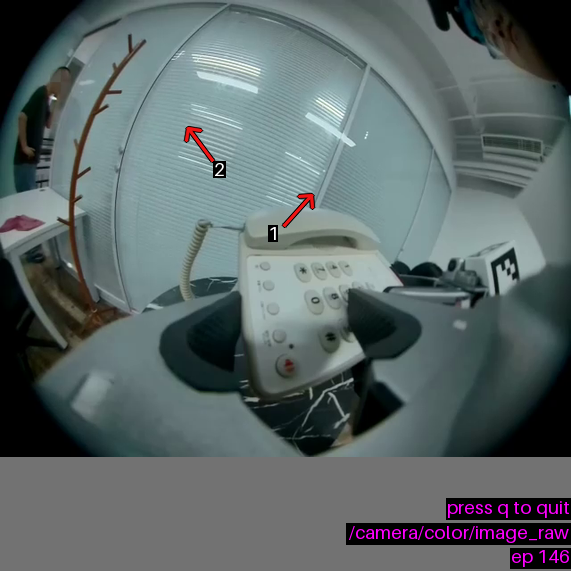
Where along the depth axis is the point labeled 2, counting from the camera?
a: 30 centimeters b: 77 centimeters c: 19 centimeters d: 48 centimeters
d
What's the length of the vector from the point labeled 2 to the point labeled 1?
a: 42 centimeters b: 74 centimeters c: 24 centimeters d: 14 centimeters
b
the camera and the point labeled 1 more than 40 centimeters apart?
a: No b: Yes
b
